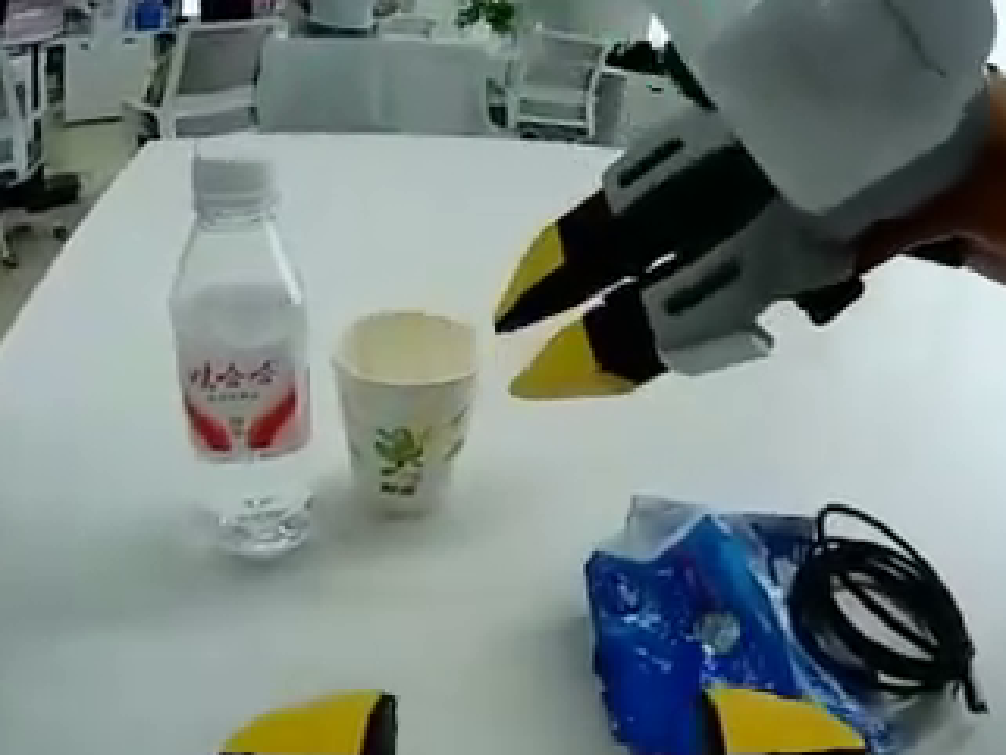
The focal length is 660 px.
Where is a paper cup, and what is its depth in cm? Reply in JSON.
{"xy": [412, 396], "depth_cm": 27.3}
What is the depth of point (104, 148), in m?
3.268
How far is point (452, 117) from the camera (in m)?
1.148
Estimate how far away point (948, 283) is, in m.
0.913
